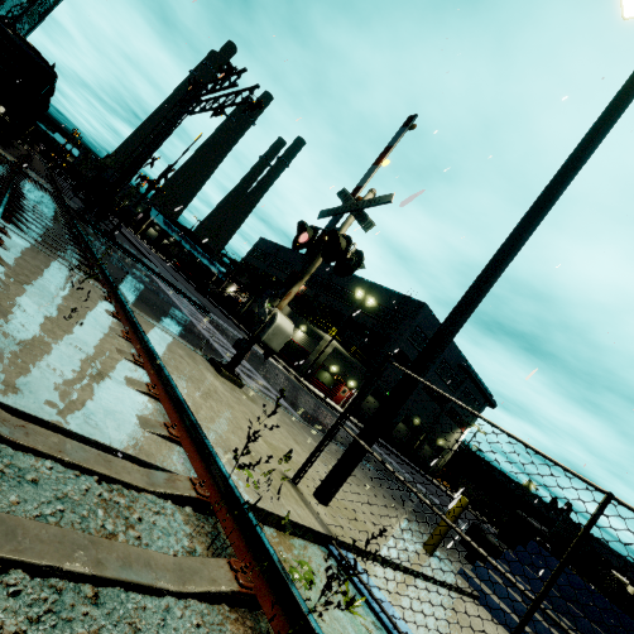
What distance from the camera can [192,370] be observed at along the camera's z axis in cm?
662

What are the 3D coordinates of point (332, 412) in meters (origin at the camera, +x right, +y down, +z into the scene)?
(1.10, 7.21, 31.44)

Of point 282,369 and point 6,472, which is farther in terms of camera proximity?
point 282,369

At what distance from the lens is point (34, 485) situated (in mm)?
1966

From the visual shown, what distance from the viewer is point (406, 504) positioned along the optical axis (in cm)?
1168

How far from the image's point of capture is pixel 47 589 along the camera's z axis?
1.56 meters

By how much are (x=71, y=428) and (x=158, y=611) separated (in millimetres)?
1230

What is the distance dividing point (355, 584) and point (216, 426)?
7.19ft

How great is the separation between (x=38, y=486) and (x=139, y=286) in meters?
12.8

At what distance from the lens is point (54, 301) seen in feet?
14.7

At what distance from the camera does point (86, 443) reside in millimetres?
2574

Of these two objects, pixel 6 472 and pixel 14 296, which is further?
pixel 14 296

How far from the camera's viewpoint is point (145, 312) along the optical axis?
9.96 meters

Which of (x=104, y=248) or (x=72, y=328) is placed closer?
(x=72, y=328)

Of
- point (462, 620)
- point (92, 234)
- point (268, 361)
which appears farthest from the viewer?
point (268, 361)

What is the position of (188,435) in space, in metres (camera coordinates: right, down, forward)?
(-1.16, 1.05, 3.59)

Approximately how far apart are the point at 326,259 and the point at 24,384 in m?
6.31

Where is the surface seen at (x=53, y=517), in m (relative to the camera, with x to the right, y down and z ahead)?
(-1.26, 0.95, 1.88)

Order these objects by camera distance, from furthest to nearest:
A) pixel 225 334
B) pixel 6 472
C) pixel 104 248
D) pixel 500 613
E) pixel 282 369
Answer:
pixel 282 369, pixel 225 334, pixel 104 248, pixel 500 613, pixel 6 472

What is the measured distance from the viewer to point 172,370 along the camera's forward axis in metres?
5.65

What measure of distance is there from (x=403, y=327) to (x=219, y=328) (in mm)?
27667

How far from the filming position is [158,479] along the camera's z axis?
277cm

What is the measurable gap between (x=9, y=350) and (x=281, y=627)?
252 cm
